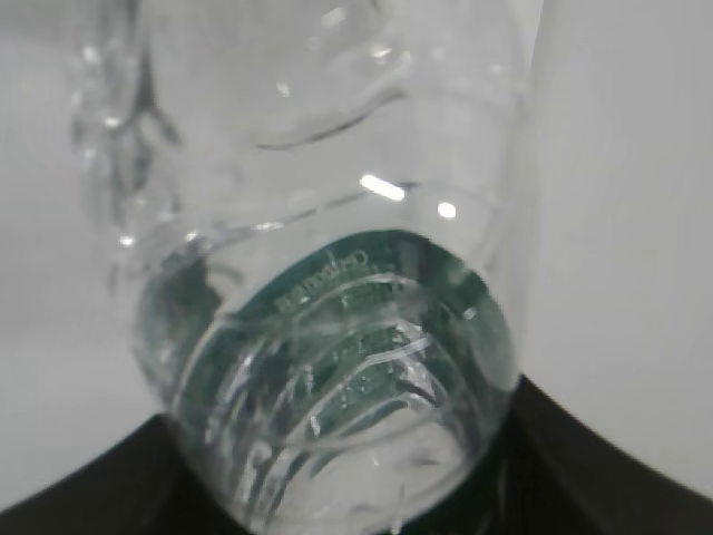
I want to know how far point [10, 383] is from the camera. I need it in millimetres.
240 mm
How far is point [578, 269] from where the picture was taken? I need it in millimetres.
317 mm
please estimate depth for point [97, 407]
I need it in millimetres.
278 mm
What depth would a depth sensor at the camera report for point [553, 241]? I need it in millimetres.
314 mm
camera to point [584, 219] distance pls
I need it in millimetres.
313 mm
